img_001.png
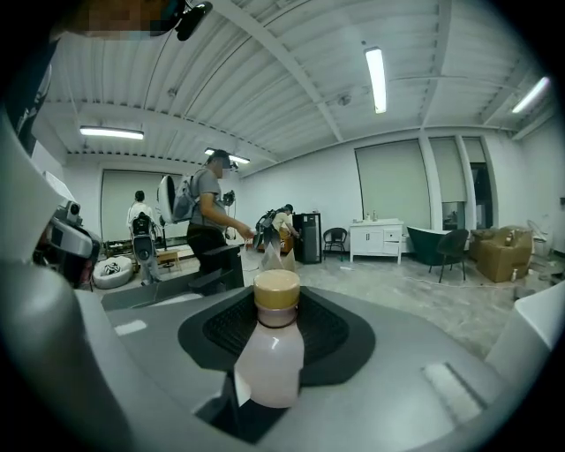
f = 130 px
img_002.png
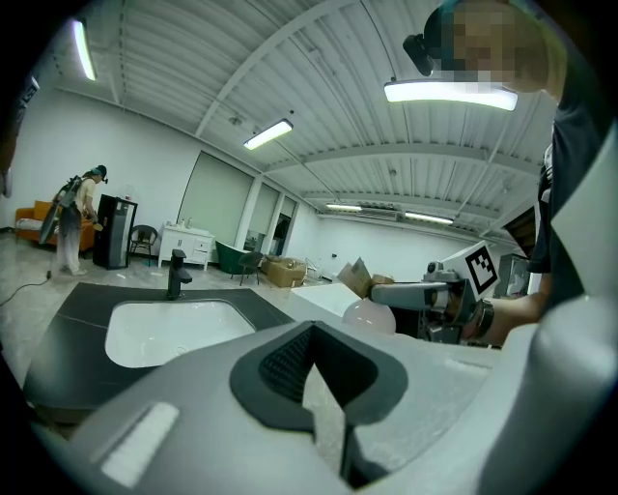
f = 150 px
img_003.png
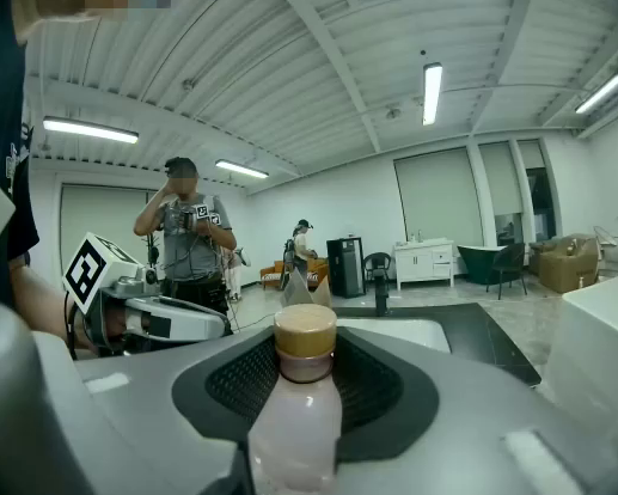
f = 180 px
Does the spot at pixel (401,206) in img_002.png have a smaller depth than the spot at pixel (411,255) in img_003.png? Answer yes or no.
No.
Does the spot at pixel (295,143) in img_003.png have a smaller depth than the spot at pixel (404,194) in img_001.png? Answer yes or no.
No.
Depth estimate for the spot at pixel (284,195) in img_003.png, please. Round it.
4.6 m.
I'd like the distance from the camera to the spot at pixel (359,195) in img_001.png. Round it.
2.8 m.
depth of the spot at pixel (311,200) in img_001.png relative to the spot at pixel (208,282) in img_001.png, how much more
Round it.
3.2 m.
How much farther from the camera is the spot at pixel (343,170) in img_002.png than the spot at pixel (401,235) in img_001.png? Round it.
1.0 m.
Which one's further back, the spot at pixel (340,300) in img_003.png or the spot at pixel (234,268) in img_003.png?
The spot at pixel (234,268) in img_003.png.
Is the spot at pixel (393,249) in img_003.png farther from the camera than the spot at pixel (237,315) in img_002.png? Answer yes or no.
Yes.
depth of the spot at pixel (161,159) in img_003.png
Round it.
2.6 m.
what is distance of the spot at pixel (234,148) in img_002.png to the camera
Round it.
2.7 m.
